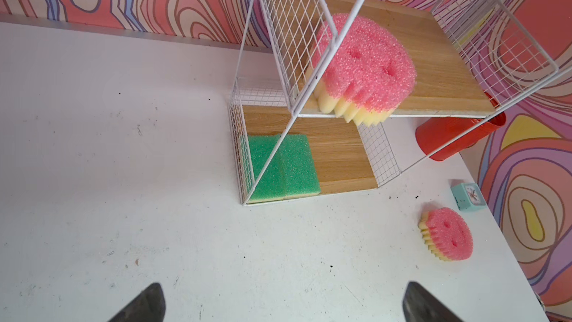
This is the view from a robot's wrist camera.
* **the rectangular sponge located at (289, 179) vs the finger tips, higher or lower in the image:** higher
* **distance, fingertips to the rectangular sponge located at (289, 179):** 33.6cm
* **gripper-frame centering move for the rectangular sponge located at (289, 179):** right by 1.3cm, down by 13.5cm
